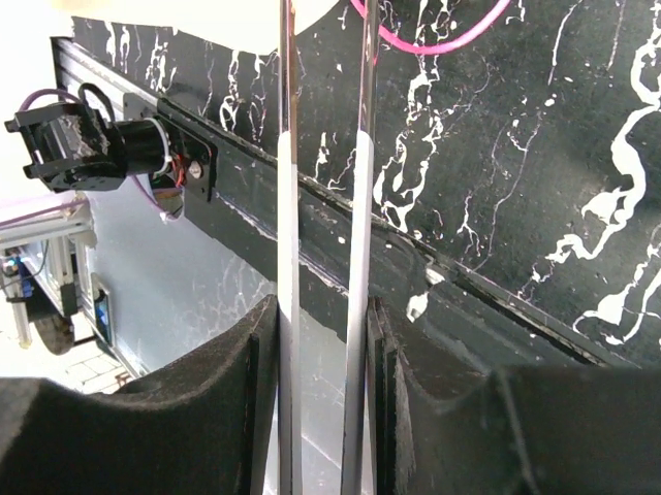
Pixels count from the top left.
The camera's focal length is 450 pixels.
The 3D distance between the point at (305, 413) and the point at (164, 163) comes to 33.1 cm.
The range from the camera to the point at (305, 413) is 50.6 cm.
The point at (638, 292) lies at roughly 24.1 cm from the camera.
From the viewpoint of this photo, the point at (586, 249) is 25.5 cm away.
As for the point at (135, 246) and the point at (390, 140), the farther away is the point at (135, 246).
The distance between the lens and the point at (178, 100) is 51.3 cm.
